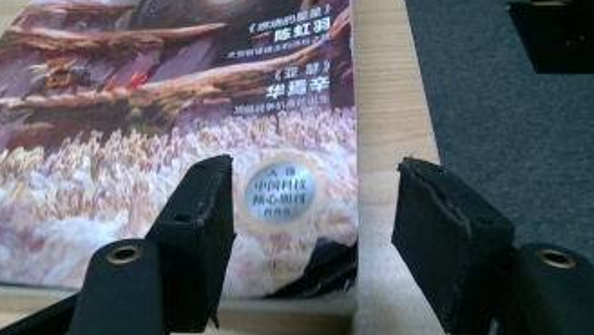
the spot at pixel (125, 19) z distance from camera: 8 inches
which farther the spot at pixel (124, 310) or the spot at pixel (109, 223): the spot at pixel (109, 223)
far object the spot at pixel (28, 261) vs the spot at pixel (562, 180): the spot at pixel (562, 180)
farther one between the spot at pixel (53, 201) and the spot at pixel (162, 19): the spot at pixel (162, 19)
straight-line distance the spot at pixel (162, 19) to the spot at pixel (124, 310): 7 inches
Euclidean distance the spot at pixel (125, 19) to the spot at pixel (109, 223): 5 inches
